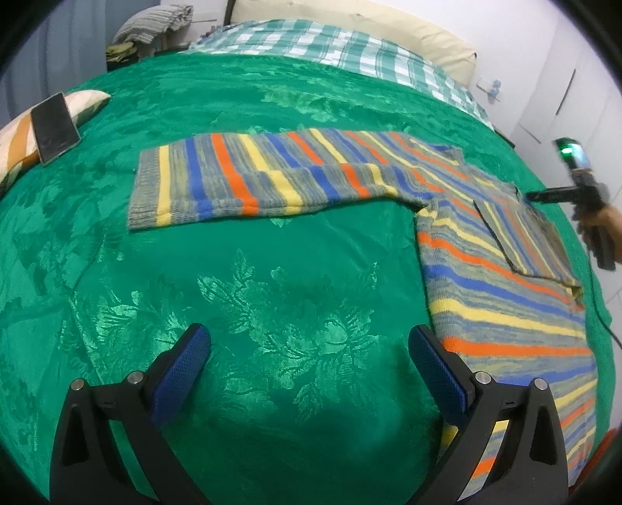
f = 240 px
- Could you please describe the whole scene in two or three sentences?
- A colourful striped knit garment is laid out on a bed with a shiny green, leaf-patterned cover. A dark phone rests on a cushion at the left, and a checked cloth and a cream headboard are at the far end. On the right, a hand holds a black device with a green light, while two black gripper fingers are visible in the foreground.
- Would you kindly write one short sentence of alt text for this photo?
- An open gripper faces a striped knit top spread out on a green bed cover.
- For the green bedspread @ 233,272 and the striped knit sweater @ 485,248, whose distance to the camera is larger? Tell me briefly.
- It would be the striped knit sweater.
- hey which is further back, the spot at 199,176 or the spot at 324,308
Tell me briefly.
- the spot at 199,176
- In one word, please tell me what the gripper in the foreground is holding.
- Nothing
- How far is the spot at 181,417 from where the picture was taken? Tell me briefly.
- Depth: 7.5 cm.
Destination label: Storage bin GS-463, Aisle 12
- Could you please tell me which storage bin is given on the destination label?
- Bin GS-463
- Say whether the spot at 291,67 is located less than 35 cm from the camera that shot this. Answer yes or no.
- No.
